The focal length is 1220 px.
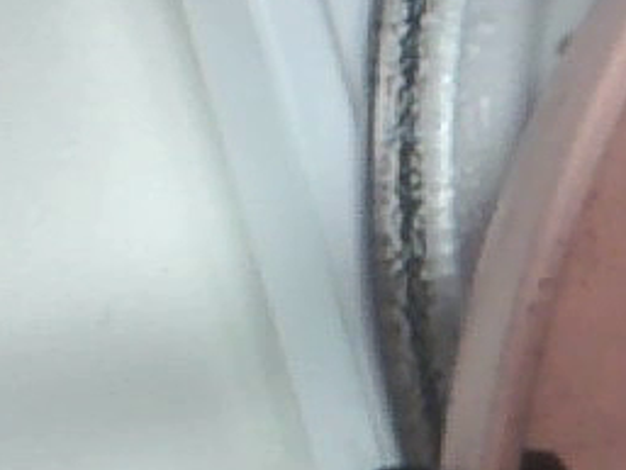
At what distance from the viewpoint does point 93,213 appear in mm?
167

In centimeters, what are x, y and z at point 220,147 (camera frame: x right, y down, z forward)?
(-1.3, -1.2, 17.4)

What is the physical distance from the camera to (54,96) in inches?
6.53

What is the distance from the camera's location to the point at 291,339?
0.575 feet

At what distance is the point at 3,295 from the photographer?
163mm

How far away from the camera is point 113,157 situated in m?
0.168

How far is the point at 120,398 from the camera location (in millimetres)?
168

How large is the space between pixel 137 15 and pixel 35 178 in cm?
2.6

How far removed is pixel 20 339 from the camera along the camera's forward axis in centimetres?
16.4

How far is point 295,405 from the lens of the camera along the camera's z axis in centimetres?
17.6

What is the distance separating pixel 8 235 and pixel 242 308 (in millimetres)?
33

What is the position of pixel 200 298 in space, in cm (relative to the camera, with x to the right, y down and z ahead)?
(-1.5, 0.9, 17.2)

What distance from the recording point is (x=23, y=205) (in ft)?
0.539

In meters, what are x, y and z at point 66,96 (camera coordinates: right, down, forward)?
(-0.032, -0.018, 0.166)
